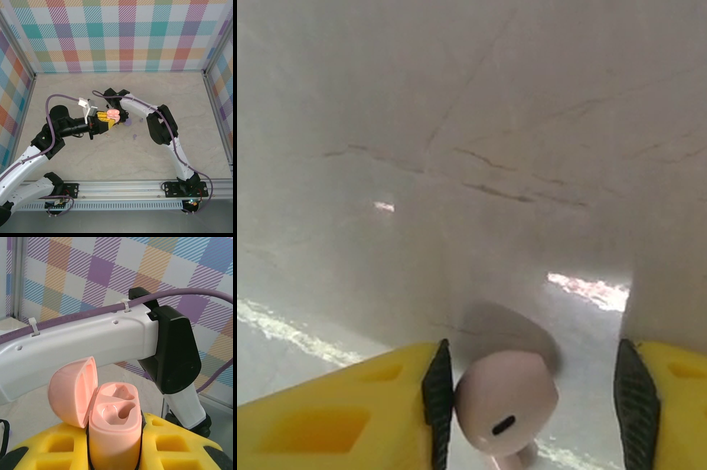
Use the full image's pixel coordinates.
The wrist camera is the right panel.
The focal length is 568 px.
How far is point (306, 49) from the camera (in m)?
0.079
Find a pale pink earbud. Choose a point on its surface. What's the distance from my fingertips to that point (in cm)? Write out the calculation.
Where the fingertips would meet: pixel (534, 371), depth: about 9.3 cm
Pale pink earbud: pixel (501, 401), depth: about 8.6 cm
Ahead = object depth - fingertip depth = 8.6 - 9.3 = -0.7 cm
Right of the fingertips: about -0.5 cm
Down from the fingertips: about 0.2 cm
Distance = sqrt(ahead^2 + right^2 + down^2) = sqrt((-0.7)^2 + (-0.5)^2 + 0.2^2) = 0.9 cm
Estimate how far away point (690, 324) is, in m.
0.087
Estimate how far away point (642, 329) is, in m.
0.089
